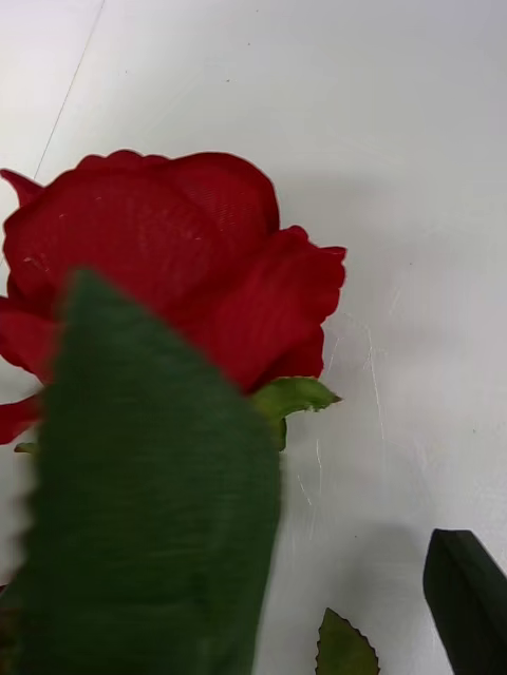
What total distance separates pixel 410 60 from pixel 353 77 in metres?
0.020

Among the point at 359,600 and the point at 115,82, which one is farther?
the point at 115,82

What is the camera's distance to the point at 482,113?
13.2 cm

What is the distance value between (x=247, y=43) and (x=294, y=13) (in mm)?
21

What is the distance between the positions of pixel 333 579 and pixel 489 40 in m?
0.177

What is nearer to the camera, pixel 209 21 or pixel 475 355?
pixel 475 355

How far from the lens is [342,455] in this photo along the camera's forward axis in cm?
11.8

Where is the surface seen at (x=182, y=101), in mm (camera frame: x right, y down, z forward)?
(-26, -92, 159)

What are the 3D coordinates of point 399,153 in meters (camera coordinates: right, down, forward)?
(0.050, -0.061, 0.135)

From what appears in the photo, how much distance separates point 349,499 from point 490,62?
0.147 metres

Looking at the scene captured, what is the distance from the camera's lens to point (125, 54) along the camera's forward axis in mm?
171

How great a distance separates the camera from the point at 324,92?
0.480 feet

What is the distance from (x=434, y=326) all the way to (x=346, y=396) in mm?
33

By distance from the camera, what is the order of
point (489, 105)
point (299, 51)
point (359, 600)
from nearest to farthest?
1. point (359, 600)
2. point (489, 105)
3. point (299, 51)

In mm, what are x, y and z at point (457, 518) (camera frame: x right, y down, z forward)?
(55, 48, 109)

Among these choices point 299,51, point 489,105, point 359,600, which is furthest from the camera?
point 299,51

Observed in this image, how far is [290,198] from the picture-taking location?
14.0 cm

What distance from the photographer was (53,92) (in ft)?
0.577

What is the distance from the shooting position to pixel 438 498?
0.111 m

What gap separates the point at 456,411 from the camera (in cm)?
11.4

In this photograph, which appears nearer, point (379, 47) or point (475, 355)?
point (475, 355)

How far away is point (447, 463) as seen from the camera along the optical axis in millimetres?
112

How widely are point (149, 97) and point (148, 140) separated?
0.020m
